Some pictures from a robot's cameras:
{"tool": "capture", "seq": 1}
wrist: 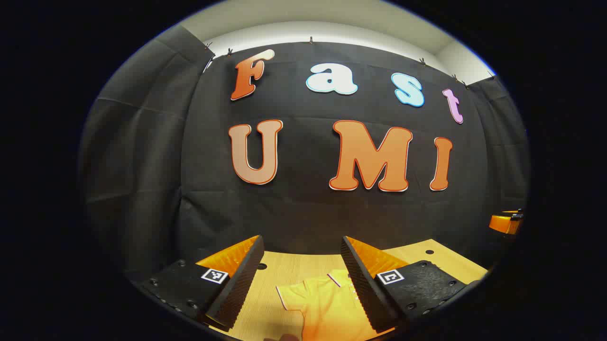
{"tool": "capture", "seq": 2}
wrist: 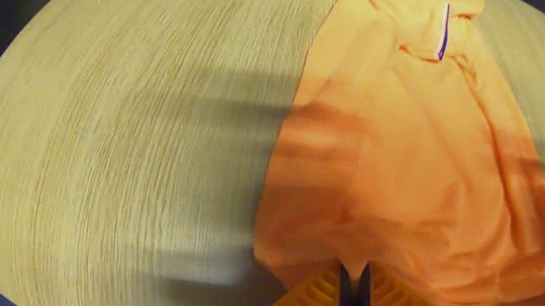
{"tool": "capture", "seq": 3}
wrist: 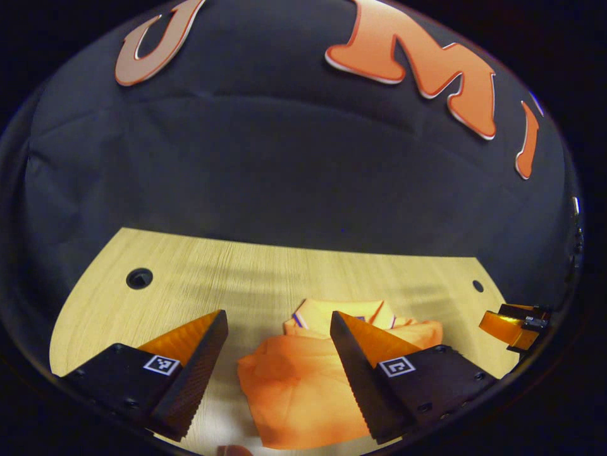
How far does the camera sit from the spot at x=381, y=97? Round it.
24 cm
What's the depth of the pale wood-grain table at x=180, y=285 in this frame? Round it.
31 cm
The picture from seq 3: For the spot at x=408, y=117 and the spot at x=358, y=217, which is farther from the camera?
The spot at x=358, y=217
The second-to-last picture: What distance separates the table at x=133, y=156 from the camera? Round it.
22 cm
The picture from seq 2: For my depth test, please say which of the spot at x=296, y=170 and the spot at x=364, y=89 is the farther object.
The spot at x=364, y=89
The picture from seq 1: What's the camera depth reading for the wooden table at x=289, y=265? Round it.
56 cm
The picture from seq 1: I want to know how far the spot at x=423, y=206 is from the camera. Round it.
54 cm
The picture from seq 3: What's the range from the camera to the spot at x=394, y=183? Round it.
34 cm
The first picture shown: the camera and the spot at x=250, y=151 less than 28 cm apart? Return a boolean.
False
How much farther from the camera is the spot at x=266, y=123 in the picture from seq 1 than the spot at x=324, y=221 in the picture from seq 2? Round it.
41 cm
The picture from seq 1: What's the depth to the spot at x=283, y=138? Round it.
61 cm
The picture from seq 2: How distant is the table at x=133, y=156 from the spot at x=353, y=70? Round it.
22 cm
